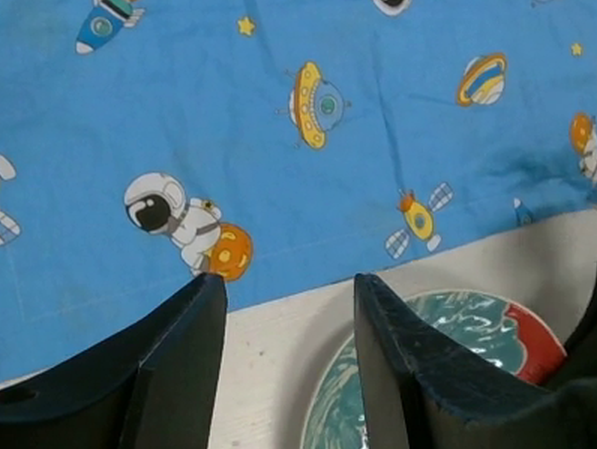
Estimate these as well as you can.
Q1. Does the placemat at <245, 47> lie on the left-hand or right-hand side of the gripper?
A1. left

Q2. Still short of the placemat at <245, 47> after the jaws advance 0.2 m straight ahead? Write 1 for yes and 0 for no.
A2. 1

